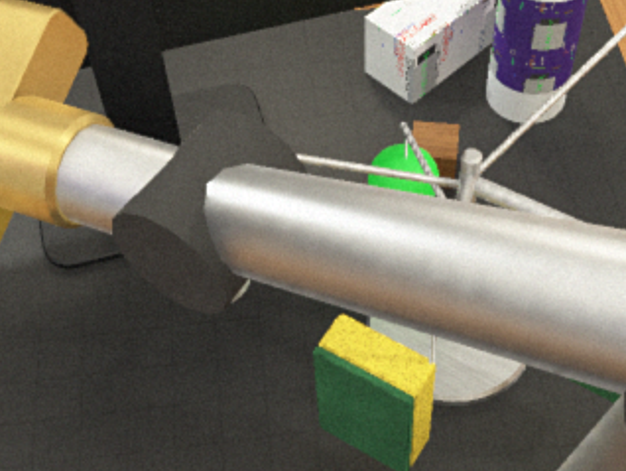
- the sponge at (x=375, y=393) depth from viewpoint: 0.646 meters.
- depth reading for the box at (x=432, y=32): 0.949 meters.
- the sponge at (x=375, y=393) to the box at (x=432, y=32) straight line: 0.422 meters.
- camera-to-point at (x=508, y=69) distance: 0.933 meters.
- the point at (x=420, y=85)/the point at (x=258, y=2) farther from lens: The point at (x=420, y=85).
